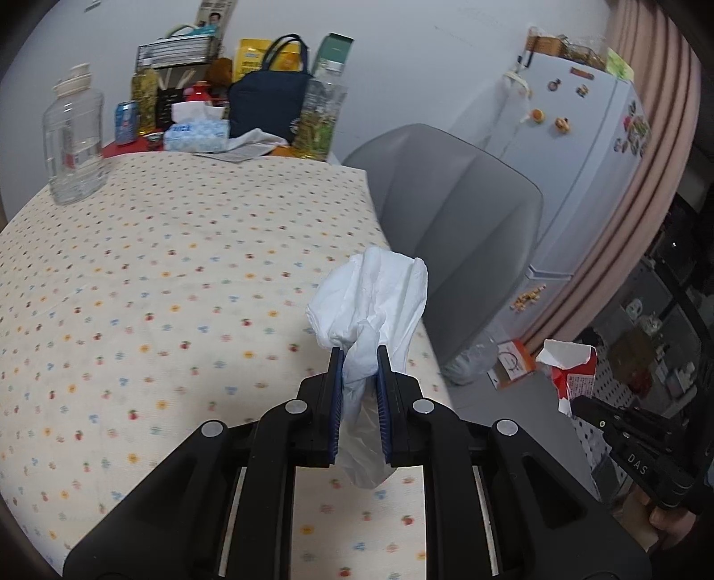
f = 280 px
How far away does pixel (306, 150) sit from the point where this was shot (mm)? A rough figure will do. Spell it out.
five hundred forty millimetres
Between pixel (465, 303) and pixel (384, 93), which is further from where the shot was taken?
pixel (384, 93)
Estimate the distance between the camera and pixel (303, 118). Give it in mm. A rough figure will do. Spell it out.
five hundred millimetres
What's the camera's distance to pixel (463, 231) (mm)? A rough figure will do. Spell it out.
five hundred thirty millimetres
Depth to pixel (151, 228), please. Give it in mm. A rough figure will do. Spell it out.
two hundred fifty-four millimetres
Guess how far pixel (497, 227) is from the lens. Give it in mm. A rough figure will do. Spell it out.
four hundred seventy-three millimetres
